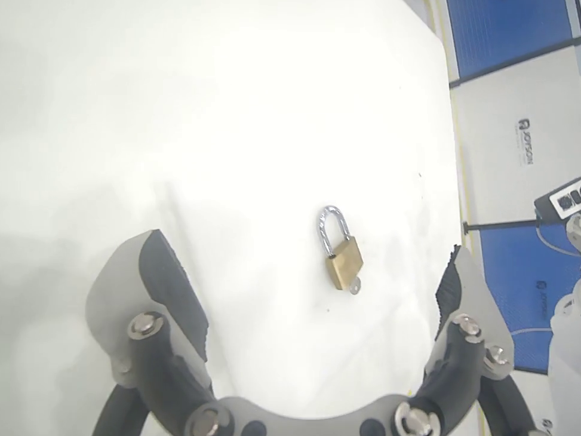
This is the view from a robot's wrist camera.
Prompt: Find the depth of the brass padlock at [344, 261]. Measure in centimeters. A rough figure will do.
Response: 28 centimeters

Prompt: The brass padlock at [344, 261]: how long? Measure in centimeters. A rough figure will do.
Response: 9 centimeters

